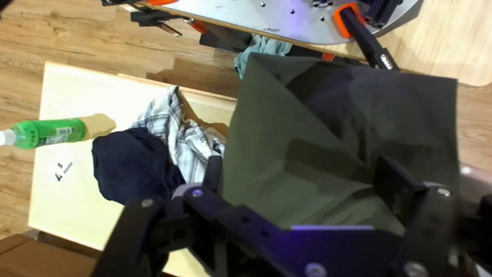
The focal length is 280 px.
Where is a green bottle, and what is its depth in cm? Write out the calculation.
Pixel: (33, 134)
Edges: (41, 120), (43, 145)
Size in pixels = √((43 - 41)² + (145 - 120)²) = 25 px
Physical size ≈ 5.7 cm
Distance from the camera = focal length × physical size / size in pixels = 280 × 5.7 / 25 = 63.8 cm
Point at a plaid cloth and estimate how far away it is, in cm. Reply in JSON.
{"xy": [195, 141], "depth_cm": 63.3}
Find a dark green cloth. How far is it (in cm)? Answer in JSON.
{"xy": [386, 119], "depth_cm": 17.7}
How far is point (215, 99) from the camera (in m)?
0.70
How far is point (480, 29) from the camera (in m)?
0.33
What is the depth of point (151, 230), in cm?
9.6
